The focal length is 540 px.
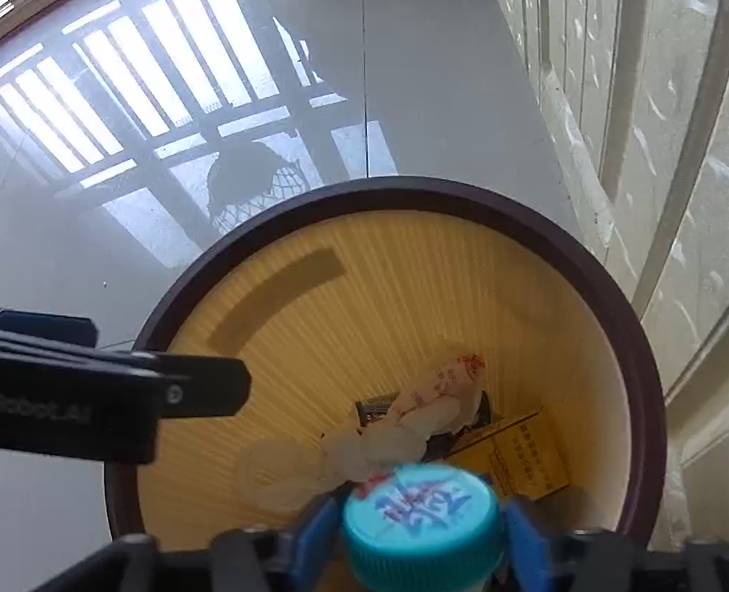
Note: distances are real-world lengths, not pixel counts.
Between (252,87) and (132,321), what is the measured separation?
416mm

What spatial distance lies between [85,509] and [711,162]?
2.069 feet

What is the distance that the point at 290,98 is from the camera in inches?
29.94

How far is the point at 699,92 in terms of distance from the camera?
16.8 cm

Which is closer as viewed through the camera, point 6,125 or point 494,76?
point 494,76

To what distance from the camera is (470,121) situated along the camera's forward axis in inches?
25.20

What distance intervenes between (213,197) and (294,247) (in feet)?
1.486

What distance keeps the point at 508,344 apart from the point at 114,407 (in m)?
0.263

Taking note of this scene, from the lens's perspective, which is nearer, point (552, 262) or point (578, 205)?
point (552, 262)

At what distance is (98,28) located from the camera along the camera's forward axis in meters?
1.232

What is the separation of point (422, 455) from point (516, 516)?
252 millimetres

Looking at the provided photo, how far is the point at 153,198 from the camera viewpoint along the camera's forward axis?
735mm

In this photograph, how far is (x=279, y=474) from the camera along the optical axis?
0.339 metres

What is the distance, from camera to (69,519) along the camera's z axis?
51.3 centimetres

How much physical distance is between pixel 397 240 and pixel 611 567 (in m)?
0.229

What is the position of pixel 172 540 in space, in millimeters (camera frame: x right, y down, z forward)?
(-96, 114, 231)

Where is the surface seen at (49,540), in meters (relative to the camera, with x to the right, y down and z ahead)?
(-0.379, 0.264, 0.505)

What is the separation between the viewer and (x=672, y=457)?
0.259 meters

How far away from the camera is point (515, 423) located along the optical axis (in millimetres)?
336

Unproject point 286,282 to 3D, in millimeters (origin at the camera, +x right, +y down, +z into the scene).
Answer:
(-44, -8, 303)

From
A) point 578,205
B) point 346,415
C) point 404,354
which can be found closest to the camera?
point 404,354

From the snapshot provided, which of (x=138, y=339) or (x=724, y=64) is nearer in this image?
(x=724, y=64)

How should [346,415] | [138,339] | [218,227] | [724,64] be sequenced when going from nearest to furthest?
[724,64] < [138,339] < [346,415] < [218,227]
